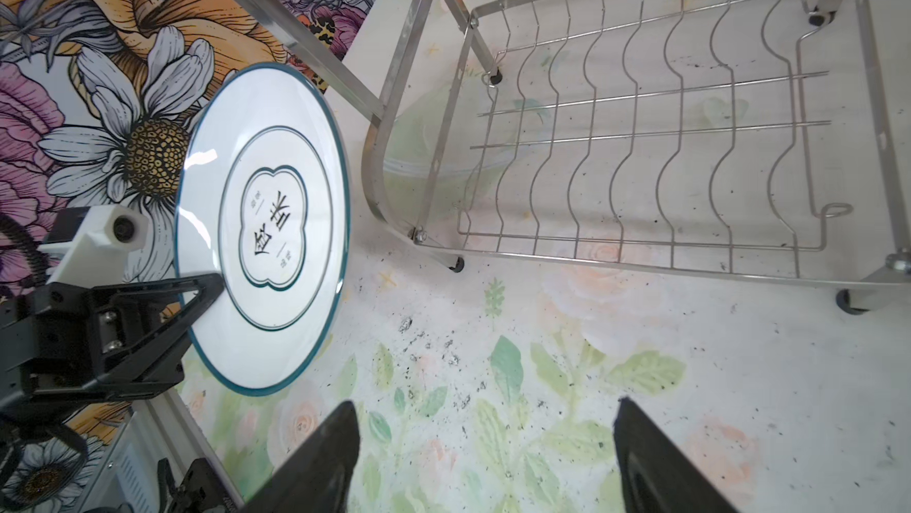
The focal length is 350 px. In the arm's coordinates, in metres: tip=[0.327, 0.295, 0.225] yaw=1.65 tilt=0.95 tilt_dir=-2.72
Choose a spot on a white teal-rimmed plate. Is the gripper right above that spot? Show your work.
White teal-rimmed plate: at (263, 206)
Where the gripper would land: (604, 393)
Error right in the image ≈ -0.193 m
Error up in the image ≈ 0.113 m
Image right, in the arm's axes = (cos(yaw), sin(yaw)) = (cos(1.65), sin(1.65)) = (-0.079, 0.997)
Image up, in the arm's axes = (-sin(yaw), cos(yaw)) = (-0.997, -0.079)
Move = error right × image right + error up × image up = -0.193 × (-0.079, 0.997) + 0.113 × (-0.997, -0.079) = (-0.097, -0.201) m
Goal = tip + move = (0.327, 0.295) + (-0.097, -0.201) = (0.230, 0.094) m
Length of the move = √((-0.097)² + (-0.201)²) = 0.223 m
Lined up (within 0.02 m)? 0.223 ≥ 0.02, so no
